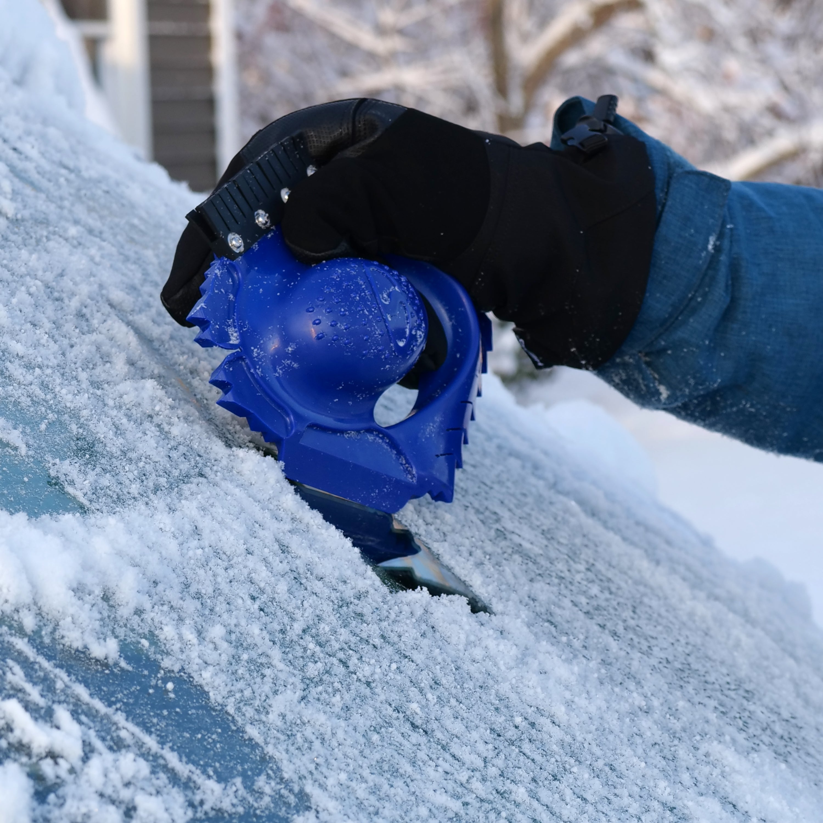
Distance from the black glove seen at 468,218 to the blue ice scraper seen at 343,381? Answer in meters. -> About 0.110 meters, straight-line.
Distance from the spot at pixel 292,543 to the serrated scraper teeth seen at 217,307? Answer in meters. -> About 0.111 meters, straight-line.
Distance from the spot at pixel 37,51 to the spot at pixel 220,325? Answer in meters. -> About 0.410 meters, straight-line.
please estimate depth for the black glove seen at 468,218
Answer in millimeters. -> 681 millimeters from the camera.
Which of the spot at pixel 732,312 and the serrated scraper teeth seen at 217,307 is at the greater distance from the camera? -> My answer is the spot at pixel 732,312.
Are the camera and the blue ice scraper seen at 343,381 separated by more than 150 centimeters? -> nope
